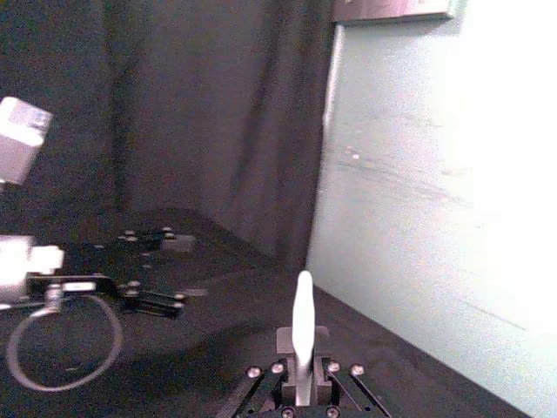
Would the spot at (204, 22) be more than 40 inches from the camera in this shot? Return a boolean. Answer: False
What distance separates the spot at (478, 158) from the camera? Answer: Roughly 25.5 inches.
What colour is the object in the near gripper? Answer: White
Quick one: depth of the point at pixel (302, 322)? Answer: Roughly 5.7 inches.
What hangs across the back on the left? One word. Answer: Curtain
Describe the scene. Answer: A black gripper at the bottom of the view holds a slim white object upright. On the left, part of another robot arm with a black gripper and a looped cable reaches over a dark surface. Dark fabric hangs behind it, and a pale wall or panel stands on the right.
